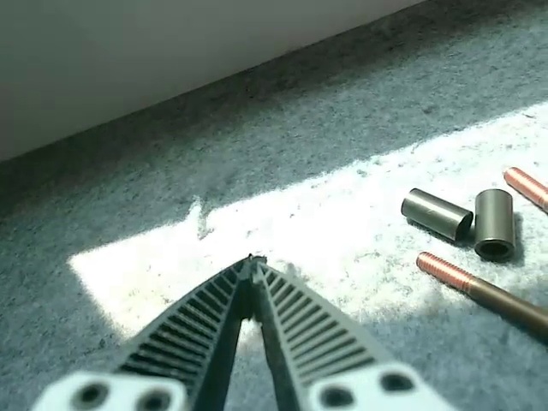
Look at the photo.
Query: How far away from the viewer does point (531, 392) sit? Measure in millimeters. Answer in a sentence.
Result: In this image, the depth of point (531, 392) is roughly 152 mm.
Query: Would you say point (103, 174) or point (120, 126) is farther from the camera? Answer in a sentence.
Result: Between point (120, 126) and point (103, 174), the one that lies farther from the camera is point (120, 126).
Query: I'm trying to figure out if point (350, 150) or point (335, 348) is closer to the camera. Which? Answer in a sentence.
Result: Between point (350, 150) and point (335, 348), the lens is nearest to point (335, 348).
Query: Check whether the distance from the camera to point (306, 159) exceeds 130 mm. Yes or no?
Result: yes
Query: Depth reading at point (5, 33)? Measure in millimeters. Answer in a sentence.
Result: As far as I can tell, point (5, 33) is 378 mm from the camera.
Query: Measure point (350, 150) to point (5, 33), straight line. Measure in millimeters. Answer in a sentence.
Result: As the crow flies, point (350, 150) to point (5, 33) is 358 mm.
